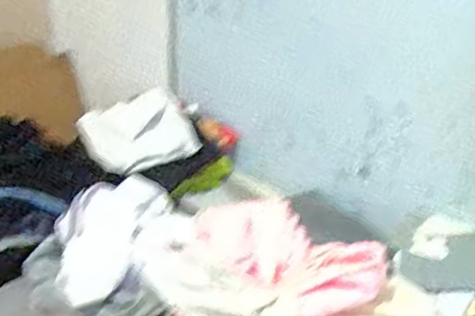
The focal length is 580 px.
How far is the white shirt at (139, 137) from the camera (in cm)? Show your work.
Endpoints: (86, 151), (189, 115)
Physical span ≈ 22.3 cm
Span in the image = √((189 − 86)² + (151 − 115)²) = 109 px
Depth = focal length × physical span ÷ span in the image = 580 × 22.3 ÷ 109 = 118.7 cm
